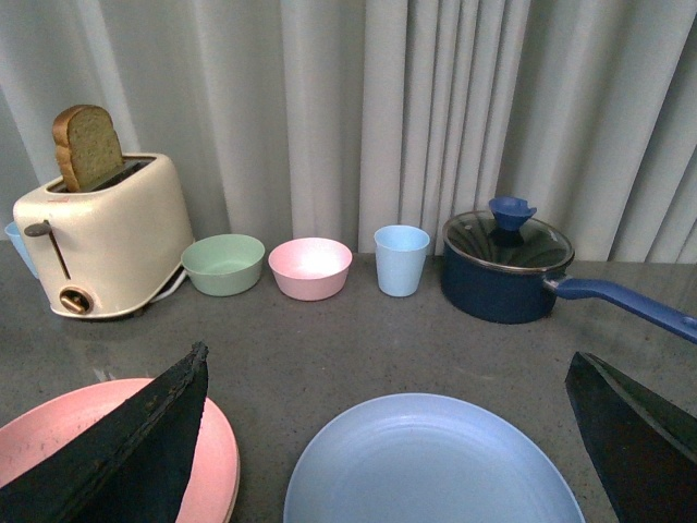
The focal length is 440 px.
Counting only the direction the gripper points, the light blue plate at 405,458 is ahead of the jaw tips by 169 millimeters.
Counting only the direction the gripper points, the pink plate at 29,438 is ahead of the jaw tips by 169 millimeters.
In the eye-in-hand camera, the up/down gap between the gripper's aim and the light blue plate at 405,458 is 267 millimeters down.
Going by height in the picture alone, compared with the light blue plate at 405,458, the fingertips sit higher.
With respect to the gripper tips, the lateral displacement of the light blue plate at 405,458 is 41 millimeters to the right.
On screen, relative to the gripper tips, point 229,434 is lower.
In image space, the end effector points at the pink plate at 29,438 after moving down.
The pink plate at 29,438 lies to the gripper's left.
